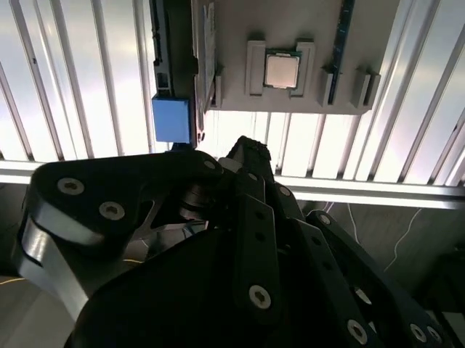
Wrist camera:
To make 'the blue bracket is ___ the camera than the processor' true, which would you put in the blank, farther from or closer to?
closer to
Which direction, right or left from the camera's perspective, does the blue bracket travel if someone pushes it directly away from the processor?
left
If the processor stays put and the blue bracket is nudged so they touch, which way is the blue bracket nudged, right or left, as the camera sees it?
right
